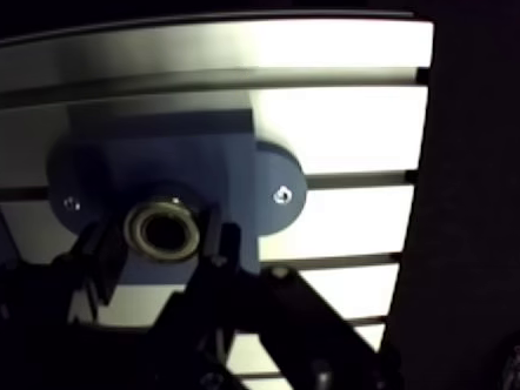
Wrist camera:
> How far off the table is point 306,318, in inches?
4.0 inches
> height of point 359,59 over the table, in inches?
0.0 inches
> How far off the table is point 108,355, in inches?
4.5 inches
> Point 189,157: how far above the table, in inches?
1.0 inches
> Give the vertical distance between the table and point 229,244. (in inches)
2.0 inches
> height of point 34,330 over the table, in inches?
4.4 inches
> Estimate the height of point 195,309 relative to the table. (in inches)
4.0 inches
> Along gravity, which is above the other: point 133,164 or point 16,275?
point 16,275
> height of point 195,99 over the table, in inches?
0.0 inches
